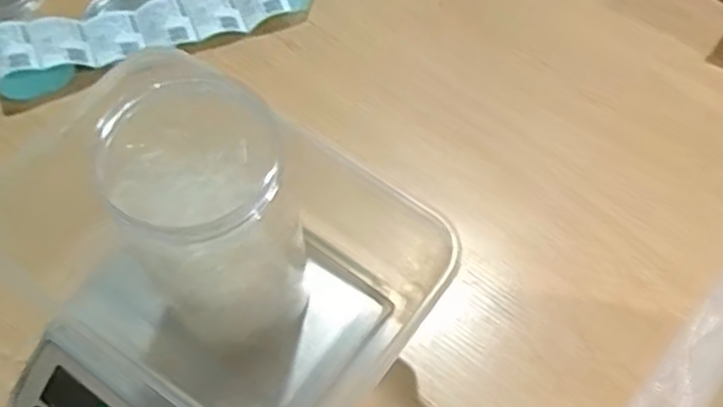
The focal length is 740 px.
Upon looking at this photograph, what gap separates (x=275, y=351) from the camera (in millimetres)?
521

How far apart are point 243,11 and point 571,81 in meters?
0.326

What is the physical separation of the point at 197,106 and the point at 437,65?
348 mm

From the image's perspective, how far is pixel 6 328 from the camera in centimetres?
61.8

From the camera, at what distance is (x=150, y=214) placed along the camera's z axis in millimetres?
405

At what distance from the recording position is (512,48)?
0.737 meters

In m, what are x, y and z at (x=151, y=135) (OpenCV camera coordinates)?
(-0.113, -0.035, 0.410)

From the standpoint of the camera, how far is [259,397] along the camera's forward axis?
529mm

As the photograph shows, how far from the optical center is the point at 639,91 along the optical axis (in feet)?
2.336

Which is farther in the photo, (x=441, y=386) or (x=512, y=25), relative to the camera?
(x=512, y=25)

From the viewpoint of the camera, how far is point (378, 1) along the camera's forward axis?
76.1 cm

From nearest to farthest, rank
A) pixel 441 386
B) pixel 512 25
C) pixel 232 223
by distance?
pixel 232 223
pixel 441 386
pixel 512 25

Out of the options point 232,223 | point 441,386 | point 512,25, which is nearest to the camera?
point 232,223

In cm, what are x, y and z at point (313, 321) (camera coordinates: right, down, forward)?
(-3.3, 8.6, 52.1)

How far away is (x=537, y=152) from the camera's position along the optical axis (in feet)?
2.250

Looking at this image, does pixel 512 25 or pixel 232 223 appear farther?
pixel 512 25

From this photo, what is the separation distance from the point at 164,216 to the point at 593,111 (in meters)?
0.452

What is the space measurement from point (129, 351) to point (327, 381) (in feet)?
0.475

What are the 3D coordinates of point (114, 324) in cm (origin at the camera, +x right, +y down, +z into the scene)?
(-17.6, 8.9, 53.0)

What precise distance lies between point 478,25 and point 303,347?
393mm

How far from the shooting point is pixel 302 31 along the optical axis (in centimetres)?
74.6

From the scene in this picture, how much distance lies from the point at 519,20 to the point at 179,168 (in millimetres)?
458
